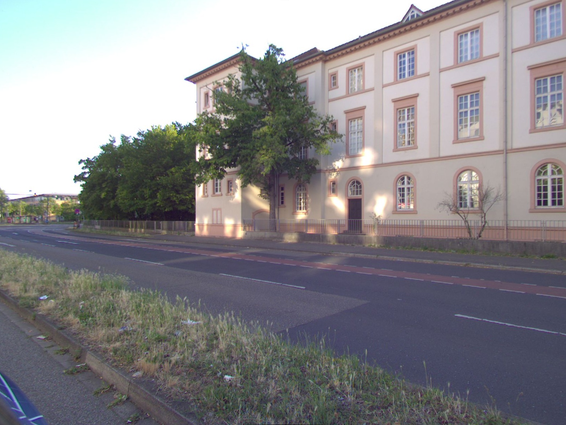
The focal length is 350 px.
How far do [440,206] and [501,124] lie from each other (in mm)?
5053

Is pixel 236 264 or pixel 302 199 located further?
pixel 302 199

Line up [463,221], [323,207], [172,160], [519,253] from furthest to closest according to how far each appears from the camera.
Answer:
[172,160], [323,207], [463,221], [519,253]

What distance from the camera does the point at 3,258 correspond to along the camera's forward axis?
11398mm

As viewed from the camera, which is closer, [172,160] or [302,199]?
[302,199]

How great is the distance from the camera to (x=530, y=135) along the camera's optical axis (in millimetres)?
17001

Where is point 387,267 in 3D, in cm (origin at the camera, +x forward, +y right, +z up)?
(1162, 346, -178)

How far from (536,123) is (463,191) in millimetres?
5198

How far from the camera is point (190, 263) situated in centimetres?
1219

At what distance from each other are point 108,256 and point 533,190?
766 inches

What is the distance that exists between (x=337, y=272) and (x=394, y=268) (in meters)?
2.48

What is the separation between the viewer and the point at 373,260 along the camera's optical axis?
14147 mm

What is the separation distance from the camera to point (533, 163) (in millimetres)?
16852

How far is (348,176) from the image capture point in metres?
24.0

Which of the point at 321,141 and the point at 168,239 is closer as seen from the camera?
the point at 321,141

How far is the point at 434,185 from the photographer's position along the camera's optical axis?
20.0m

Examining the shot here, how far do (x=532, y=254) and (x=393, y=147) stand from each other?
10384 millimetres

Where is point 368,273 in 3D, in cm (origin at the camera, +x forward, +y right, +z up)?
(997, 241, -167)

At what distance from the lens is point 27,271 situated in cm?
804

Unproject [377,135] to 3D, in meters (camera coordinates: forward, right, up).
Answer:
(22.62, 6.06, 4.78)

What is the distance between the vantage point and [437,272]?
10.4 m

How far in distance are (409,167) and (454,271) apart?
11.5 meters

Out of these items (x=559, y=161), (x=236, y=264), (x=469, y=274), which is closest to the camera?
(x=469, y=274)
